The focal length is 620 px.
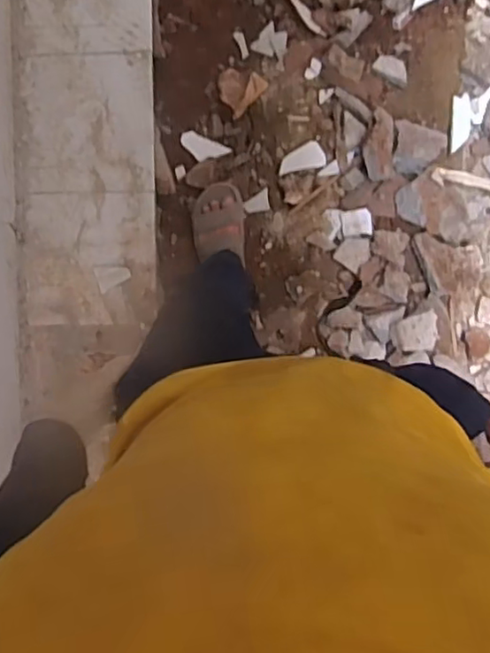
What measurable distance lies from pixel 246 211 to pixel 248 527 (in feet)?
3.817

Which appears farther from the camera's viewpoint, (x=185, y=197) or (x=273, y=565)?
(x=185, y=197)

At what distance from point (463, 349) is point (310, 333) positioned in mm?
349

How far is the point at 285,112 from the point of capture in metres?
1.337

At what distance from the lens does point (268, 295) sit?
139.2cm

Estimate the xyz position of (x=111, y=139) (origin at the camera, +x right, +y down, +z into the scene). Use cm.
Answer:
(-28.7, -40.4, 130.7)

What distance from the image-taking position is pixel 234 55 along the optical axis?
1.363 metres

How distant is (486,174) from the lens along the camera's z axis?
4.633 feet

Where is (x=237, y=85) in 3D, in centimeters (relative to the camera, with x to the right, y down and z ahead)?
(-1.7, -53.8, 136.3)

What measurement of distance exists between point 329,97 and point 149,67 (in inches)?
15.42

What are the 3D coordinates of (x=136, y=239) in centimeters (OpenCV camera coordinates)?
(-23.7, -19.0, 133.7)

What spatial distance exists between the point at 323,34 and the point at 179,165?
0.410 m

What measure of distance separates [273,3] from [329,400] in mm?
1178

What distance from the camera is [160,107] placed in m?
1.385

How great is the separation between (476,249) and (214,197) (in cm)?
60.1

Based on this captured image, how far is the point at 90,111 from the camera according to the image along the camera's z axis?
1.299m

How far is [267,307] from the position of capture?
4.582ft

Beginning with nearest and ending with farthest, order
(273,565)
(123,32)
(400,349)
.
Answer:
1. (273,565)
2. (123,32)
3. (400,349)

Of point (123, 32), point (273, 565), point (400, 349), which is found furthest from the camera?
point (400, 349)

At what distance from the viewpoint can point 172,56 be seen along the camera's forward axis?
4.423 ft

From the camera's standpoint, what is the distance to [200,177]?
1381 mm

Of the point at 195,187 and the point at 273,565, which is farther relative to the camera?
the point at 195,187

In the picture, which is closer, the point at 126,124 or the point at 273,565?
the point at 273,565
